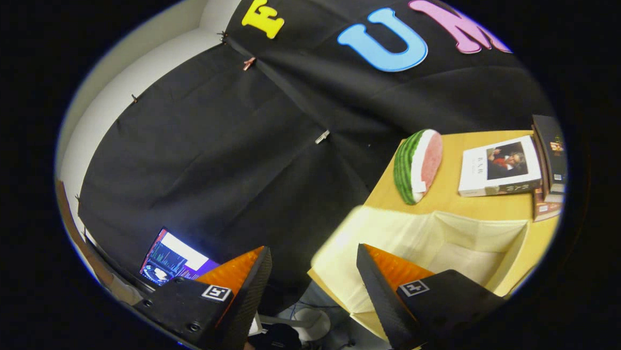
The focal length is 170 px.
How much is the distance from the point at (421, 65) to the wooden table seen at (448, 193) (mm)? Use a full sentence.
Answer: Between the point at (421, 65) and the wooden table seen at (448, 193), the distance is 527 millimetres.
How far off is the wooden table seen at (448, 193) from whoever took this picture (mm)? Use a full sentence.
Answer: The distance from the camera to the wooden table seen at (448, 193) comes out to 388 millimetres.
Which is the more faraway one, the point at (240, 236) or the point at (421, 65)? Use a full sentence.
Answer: Out of the point at (240, 236) and the point at (421, 65), the one further from the camera is the point at (240, 236).
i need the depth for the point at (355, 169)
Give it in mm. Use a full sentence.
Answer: The distance between the lens and the point at (355, 169) is 1100 millimetres.
